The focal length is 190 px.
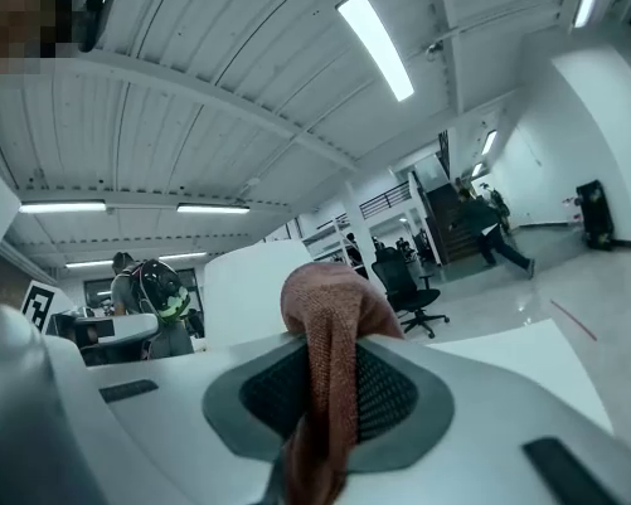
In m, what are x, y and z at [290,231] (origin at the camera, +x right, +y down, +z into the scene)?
(-0.755, -0.635, 5.637)

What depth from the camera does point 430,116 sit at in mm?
2303

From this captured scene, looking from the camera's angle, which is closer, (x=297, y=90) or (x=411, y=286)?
(x=297, y=90)

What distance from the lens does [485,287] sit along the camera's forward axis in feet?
7.25

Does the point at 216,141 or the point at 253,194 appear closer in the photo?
the point at 216,141

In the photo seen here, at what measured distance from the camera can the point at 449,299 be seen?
249.3 centimetres

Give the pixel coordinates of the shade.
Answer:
(258, 278)

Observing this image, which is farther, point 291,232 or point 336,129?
point 291,232

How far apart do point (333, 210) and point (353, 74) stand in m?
3.64

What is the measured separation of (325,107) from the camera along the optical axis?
1.90 m

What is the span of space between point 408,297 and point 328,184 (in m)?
2.64

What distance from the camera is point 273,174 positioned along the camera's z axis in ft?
10.02

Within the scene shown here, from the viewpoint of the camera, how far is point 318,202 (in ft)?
12.99

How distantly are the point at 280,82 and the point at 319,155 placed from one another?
148.2cm

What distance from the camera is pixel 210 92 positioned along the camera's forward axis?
3.977ft

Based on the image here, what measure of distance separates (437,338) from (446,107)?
3.33 meters

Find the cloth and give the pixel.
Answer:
[323, 354]

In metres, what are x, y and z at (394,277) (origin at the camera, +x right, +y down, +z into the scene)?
(1.024, 0.338, 2.338)

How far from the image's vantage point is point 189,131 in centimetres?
167.5
